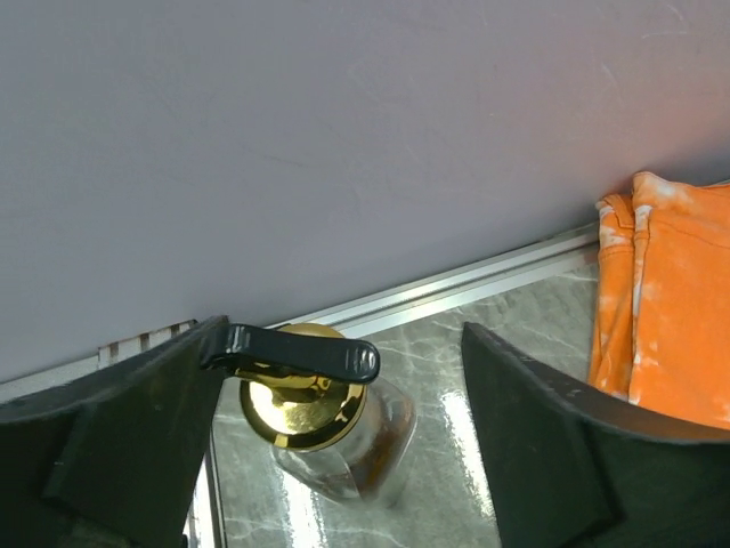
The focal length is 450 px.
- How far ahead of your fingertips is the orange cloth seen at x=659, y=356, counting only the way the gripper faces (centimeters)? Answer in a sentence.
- Along where the gripper points, the separation between its tips and the orange cloth seen at x=659, y=356 is 8.3 cm.
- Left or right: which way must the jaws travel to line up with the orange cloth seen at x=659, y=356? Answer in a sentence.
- To line up with the orange cloth seen at x=659, y=356, the gripper must shift right.
